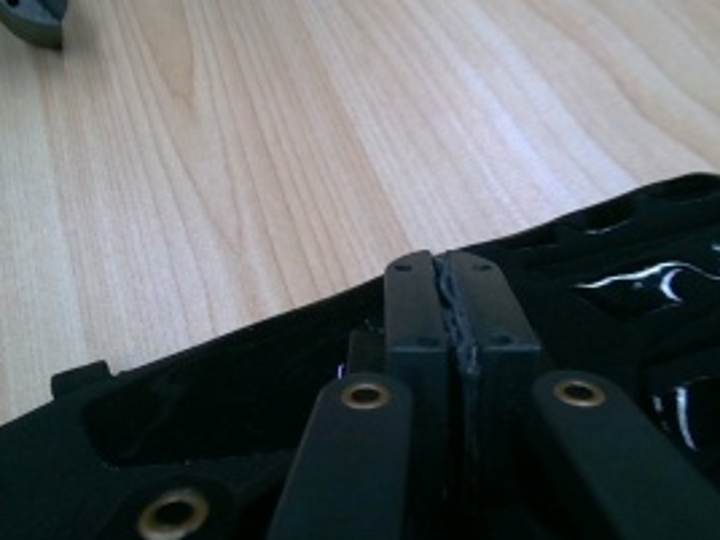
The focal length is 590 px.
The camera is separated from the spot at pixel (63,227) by 14.8 cm.
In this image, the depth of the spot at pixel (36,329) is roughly 13.6 cm.
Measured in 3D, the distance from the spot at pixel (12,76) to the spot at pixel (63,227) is 6.0 cm.
